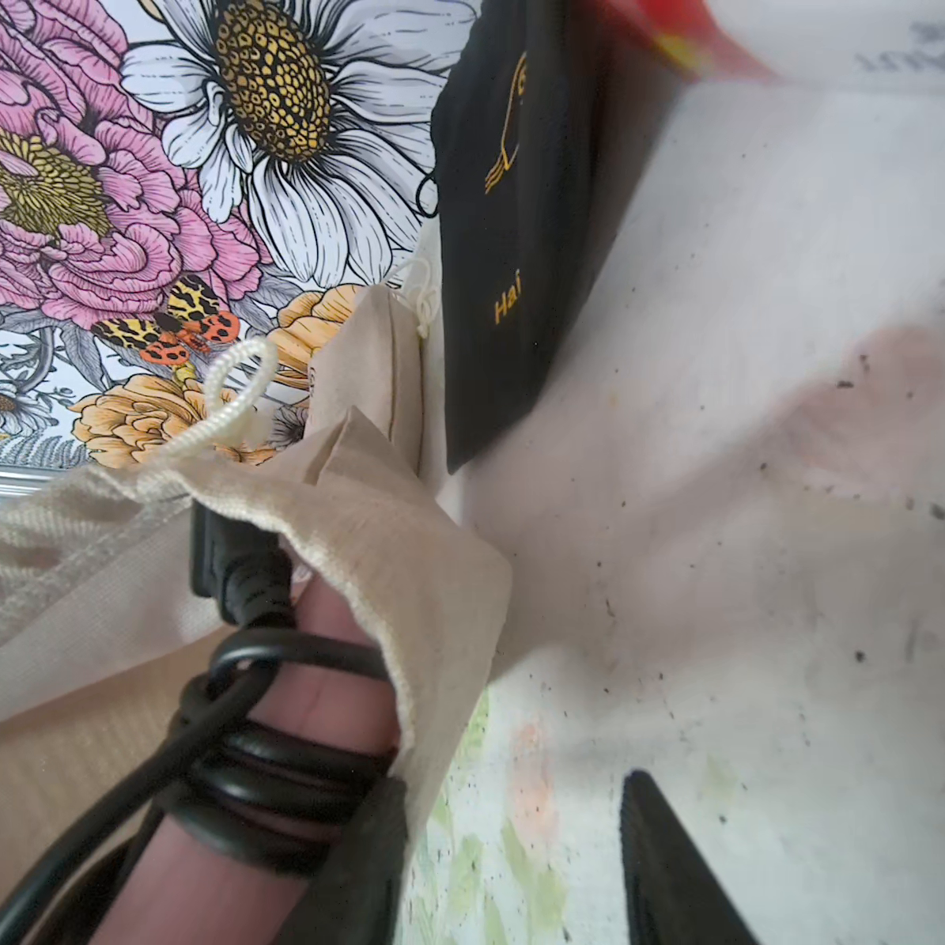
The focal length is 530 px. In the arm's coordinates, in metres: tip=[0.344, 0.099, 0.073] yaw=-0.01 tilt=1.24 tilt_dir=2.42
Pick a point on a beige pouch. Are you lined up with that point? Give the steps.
Beige pouch: at (8, 615)
Where the gripper would land if it went straight down: (777, 760)
Error right in the picture ≈ -0.079 m
Error up in the picture ≈ 0.029 m
Picture right, in the arm's axes = (cos(yaw), sin(yaw)) = (cos(-0.01), sin(-0.01)) = (1.000, -0.010)
Picture up, in the arm's axes = (-sin(yaw), cos(yaw)) = (0.010, 1.000)
Move = error right * picture right + error up * picture up = -0.079 * (1.000, -0.010) + 0.029 * (0.010, 1.000) = (-0.079, 0.030) m
New position = tip + move = (0.344, 0.099) + (-0.079, 0.030) = (0.265, 0.129) m
Length of the move = sqrt((-0.079)^2 + 0.030^2) = 0.085 m
Lined up (within 0.02 m)? 0.085 >= 0.02, so no
